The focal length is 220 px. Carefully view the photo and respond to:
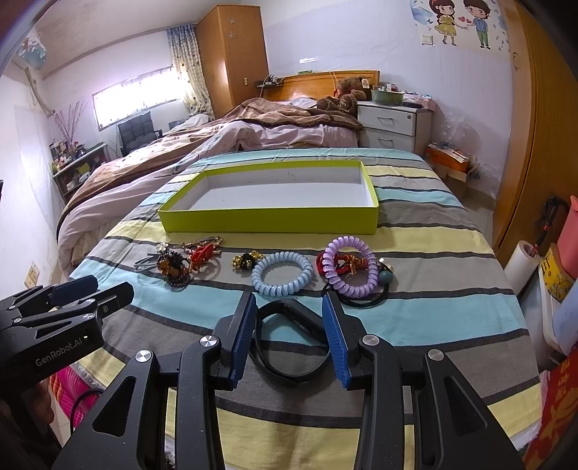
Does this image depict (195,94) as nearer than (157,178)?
No

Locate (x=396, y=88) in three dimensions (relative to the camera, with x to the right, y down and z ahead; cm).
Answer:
(84.4, -118.8, 125.1)

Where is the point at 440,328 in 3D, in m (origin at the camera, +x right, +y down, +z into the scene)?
(0.120, 0.067, 0.134)

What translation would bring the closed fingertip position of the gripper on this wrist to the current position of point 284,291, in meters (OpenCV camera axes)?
(-0.003, 0.003, 0.050)

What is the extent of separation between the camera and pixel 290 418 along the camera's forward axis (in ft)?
0.338

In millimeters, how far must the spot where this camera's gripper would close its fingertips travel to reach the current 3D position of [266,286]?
57

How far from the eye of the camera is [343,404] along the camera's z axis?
0.349 feet

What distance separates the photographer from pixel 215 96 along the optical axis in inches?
89.88

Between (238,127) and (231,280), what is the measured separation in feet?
2.823

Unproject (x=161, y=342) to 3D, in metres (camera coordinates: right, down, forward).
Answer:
(-0.105, 0.084, 0.151)

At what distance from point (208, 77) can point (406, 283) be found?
316.0cm

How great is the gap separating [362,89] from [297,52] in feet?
3.700

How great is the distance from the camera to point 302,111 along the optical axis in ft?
4.360

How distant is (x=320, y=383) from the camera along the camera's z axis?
121 mm

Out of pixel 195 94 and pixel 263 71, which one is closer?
pixel 263 71

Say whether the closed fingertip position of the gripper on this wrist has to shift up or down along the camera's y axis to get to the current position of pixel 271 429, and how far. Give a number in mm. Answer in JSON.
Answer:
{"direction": "down", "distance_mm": 75}

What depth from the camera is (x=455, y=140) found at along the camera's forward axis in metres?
1.090

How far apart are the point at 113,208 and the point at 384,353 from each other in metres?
0.841

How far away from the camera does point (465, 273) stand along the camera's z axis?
0.167 meters

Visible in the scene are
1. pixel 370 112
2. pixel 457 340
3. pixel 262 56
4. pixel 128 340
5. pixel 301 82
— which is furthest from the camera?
pixel 262 56

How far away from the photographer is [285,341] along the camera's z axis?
0.149 meters

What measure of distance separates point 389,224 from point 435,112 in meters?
1.538

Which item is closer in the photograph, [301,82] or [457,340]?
[457,340]

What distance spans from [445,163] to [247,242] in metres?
1.465

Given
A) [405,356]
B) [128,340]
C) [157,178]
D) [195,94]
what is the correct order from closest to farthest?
[405,356] < [128,340] < [157,178] < [195,94]

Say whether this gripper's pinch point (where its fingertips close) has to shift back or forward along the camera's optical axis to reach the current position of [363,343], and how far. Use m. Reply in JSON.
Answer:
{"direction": "back", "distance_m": 0.055}

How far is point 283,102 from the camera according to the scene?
185.5 cm
